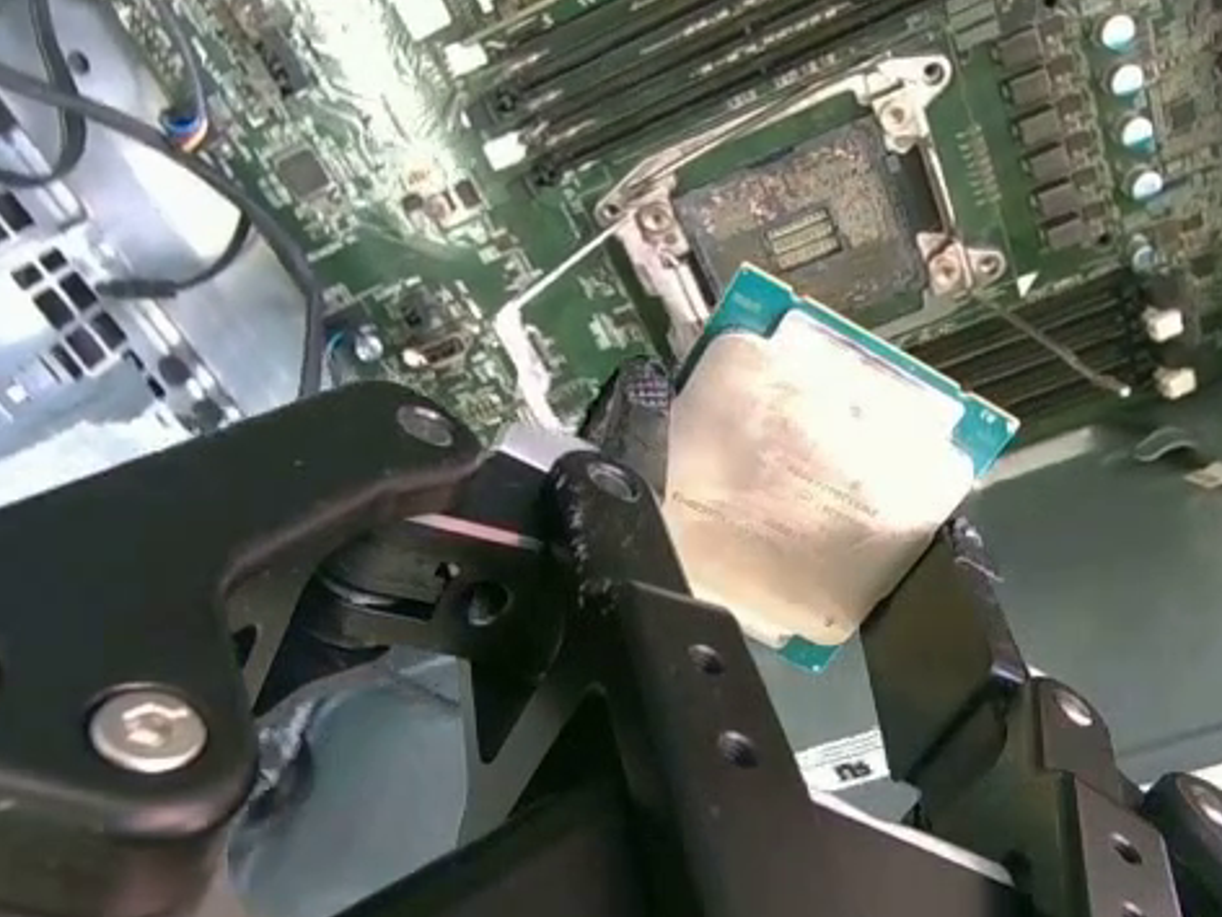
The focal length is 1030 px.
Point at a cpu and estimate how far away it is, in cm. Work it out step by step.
Pixel: (824, 470)
Edge pixels: (673, 400), (922, 550)
Apparent size = sqrt((922 - 673)^2 + (550 - 400)^2) = 291 px
Physical size: about 4.2 cm
Distance from the camera = focal length * physical size / apparent size = 1030 * 4.2 / 291 = 14.9 cm
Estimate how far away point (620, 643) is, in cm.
8.6
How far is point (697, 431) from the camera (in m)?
0.14
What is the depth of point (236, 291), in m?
0.32
